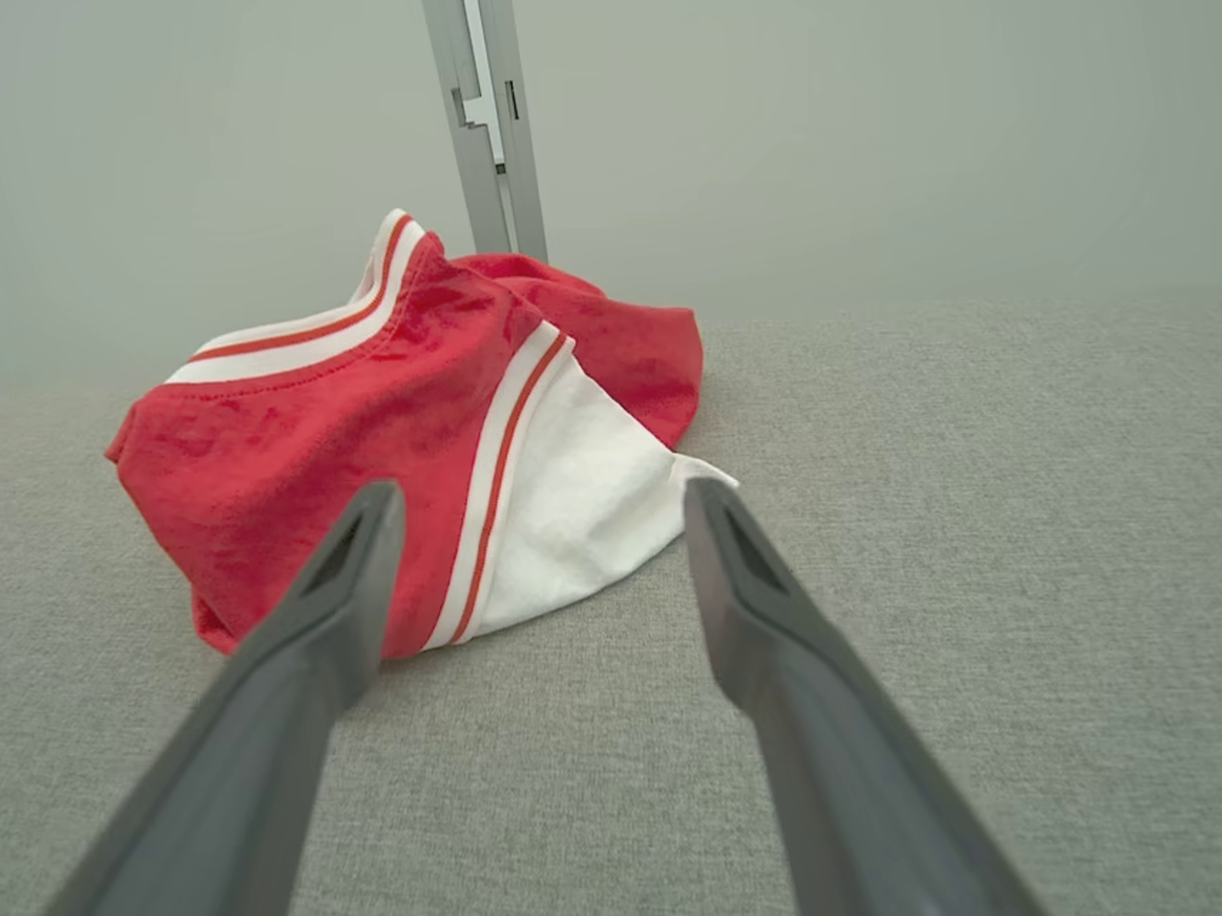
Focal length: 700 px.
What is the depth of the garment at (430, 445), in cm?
24.0
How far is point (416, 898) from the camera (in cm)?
18.4
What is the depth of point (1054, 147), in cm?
61.5
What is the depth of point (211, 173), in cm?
77.0
